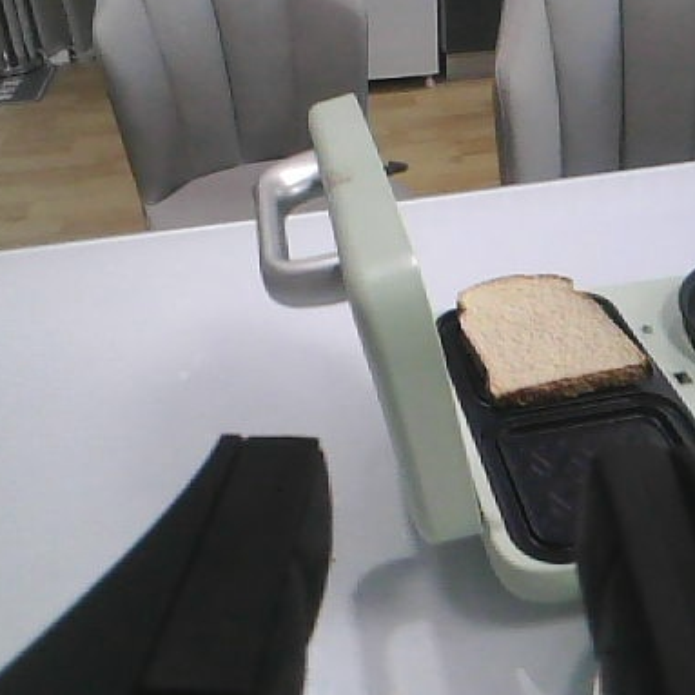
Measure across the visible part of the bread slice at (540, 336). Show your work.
Real size: about 10.1 cm
Opposite edges: (474, 352), (612, 319)
Size in pixels = sqrt((612 - 474)^2 + (352 - 319)^2) = 142 px
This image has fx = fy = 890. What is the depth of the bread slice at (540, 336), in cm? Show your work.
Distance from the camera = focal length * real size / size in pixels = 890 * 10.1 / 142 = 63.3 cm
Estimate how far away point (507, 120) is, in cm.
133.5
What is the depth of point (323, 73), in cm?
169.4
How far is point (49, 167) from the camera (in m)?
2.97
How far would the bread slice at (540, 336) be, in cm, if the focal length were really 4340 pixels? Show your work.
Distance from the camera = focal length * real size / size in pixels = 4340 * 10.1 / 142 = 308.7 cm
